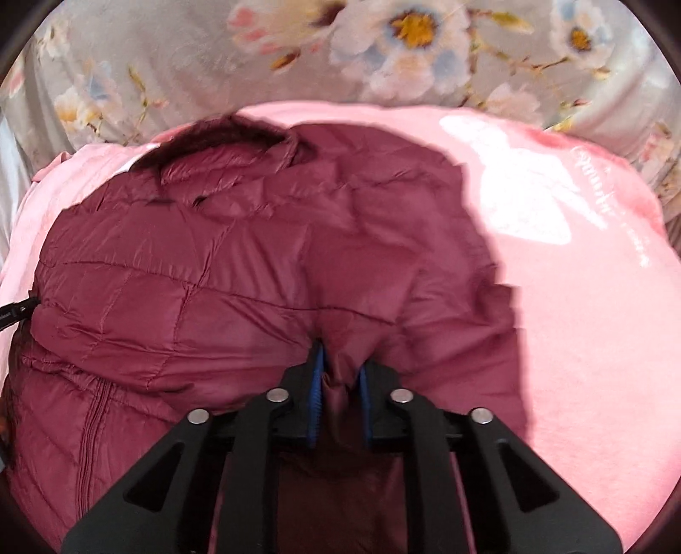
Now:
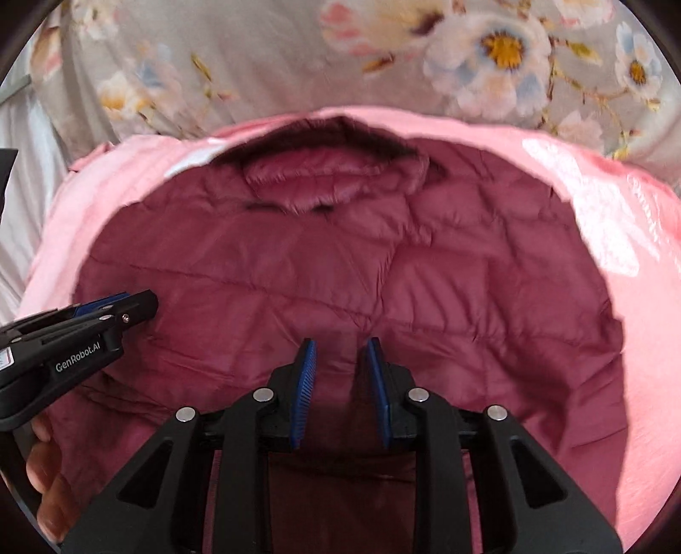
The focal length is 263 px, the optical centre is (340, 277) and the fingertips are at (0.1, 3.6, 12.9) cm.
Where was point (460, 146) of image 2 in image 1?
[343, 126]
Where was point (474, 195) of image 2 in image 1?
[331, 168]
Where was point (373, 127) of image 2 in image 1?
[254, 121]
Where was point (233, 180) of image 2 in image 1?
[148, 181]
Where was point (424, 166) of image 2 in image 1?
[291, 149]
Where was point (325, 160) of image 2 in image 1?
[221, 156]
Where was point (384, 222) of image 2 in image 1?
[237, 204]
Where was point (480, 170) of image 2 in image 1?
[357, 146]
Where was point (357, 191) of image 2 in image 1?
[235, 180]
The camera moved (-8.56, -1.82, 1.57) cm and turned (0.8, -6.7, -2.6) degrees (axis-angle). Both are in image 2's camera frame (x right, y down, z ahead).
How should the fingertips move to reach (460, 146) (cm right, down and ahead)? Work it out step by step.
Same point in image 1: (343, 126)
Lens distortion: too large to triangulate
Depth ≈ 22.0 cm
Right of the camera ≈ 12.0 cm
Down from the camera ≈ -13.1 cm
Offset = (right, down, depth) - fingertips = (12.0, -13.1, 22.0) - (0.1, 3.6, 12.9) = (11.9, -16.7, 9.1) cm
Between the fingers? no
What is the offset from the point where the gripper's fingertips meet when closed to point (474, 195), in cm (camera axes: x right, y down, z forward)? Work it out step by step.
Same point in image 1: (331, 168)
Lens distortion: too large to triangulate
Depth ≈ 18.8 cm
Right of the camera ≈ 11.0 cm
Down from the camera ≈ -6.7 cm
Offset = (right, down, depth) - fingertips = (11.0, -6.7, 18.8) - (0.1, 3.6, 12.9) = (10.9, -10.3, 5.9) cm
Between the fingers? no
